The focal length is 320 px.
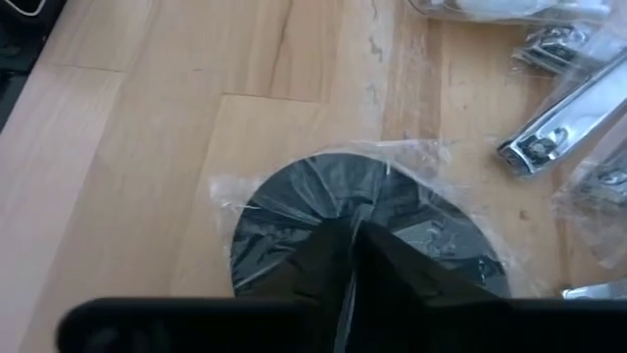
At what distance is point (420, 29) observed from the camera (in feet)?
0.37

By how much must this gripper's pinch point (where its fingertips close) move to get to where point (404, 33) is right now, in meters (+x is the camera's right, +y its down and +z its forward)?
(0.021, -0.070, 0.003)

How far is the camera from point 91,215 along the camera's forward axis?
9.6cm

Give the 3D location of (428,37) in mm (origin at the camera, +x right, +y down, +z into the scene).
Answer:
(40, -50, 112)

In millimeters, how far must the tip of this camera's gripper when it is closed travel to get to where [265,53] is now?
70

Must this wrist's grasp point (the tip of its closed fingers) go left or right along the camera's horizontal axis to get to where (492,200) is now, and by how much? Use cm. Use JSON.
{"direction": "right", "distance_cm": 4.4}

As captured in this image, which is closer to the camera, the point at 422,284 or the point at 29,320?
the point at 422,284

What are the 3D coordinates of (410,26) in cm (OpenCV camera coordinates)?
(3.4, -5.4, 11.3)

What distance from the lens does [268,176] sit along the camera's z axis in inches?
3.79

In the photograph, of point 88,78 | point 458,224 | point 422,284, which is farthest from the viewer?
point 88,78

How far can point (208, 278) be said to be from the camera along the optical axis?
0.09m

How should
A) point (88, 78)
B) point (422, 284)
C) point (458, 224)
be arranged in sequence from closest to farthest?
point (422, 284) → point (458, 224) → point (88, 78)

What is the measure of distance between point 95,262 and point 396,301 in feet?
0.28

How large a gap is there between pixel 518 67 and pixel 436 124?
0.122ft

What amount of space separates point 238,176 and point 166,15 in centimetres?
7.3

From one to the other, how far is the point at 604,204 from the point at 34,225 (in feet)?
0.59

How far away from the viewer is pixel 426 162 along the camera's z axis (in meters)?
0.10

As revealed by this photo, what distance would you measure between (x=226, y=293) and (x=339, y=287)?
0.107 feet

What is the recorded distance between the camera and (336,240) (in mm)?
87

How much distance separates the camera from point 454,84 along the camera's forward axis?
10.7 cm

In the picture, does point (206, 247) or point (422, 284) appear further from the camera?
point (206, 247)

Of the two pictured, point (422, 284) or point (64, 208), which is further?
point (64, 208)

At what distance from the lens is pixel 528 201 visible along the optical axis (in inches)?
3.86

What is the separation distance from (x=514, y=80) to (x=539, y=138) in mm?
22

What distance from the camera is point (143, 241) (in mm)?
93

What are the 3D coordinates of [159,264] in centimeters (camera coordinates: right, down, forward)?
(-4.5, 2.5, 9.2)

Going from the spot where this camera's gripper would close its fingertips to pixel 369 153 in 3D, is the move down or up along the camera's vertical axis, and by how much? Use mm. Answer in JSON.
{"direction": "up", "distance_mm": 26}
